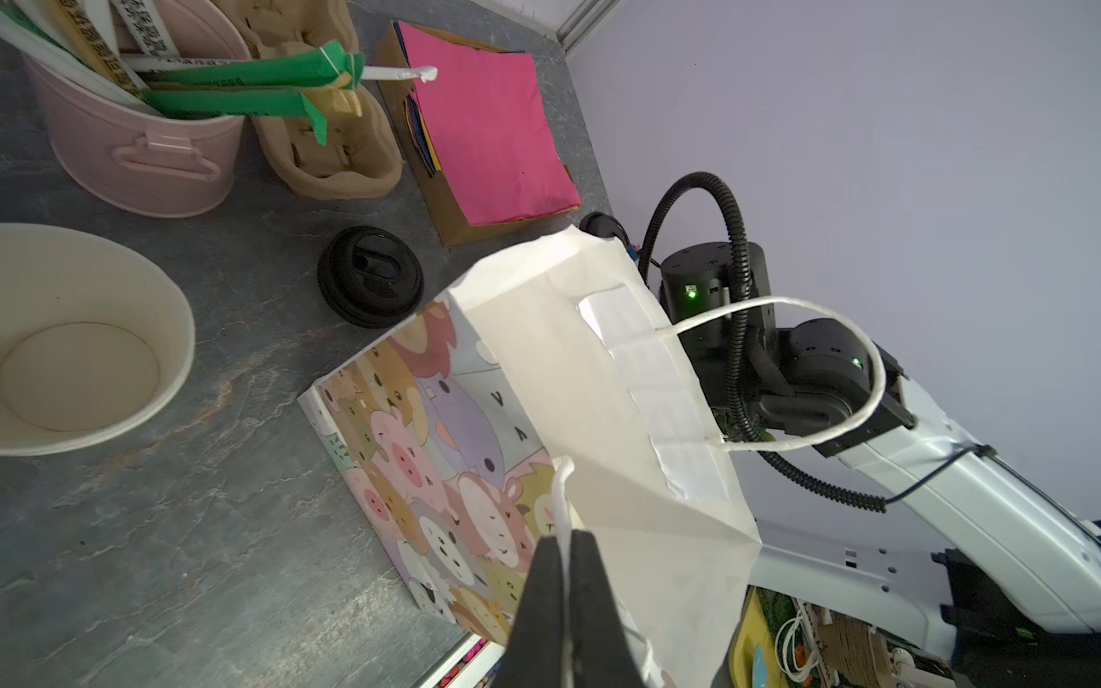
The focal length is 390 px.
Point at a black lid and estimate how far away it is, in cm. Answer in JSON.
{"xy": [369, 268], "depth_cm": 34.9}
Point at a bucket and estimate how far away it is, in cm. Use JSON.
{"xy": [151, 163], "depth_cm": 22.9}
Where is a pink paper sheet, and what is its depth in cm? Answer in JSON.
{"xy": [479, 104], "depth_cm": 46.5}
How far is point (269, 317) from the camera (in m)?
0.32
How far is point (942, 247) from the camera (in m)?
0.48
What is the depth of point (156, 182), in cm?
24.5
